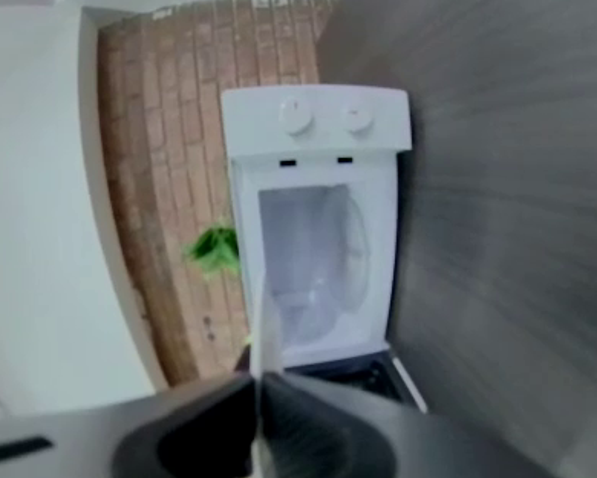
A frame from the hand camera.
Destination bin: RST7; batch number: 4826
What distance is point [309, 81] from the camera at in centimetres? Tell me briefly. About 62 cm from the camera.
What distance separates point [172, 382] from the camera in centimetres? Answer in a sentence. The depth is 76 cm.
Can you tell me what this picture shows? A gripper's dark fingers are in front of an open white microwave with two knobs, beside a brick-patterned surface with a bit of green foliage and a grey wood-grain panel.
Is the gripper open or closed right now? Closed or nearly closed
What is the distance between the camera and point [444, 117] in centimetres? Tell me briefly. Maybe 24 cm.
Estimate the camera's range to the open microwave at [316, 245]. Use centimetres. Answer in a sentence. The depth is 61 cm.
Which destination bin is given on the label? RST7
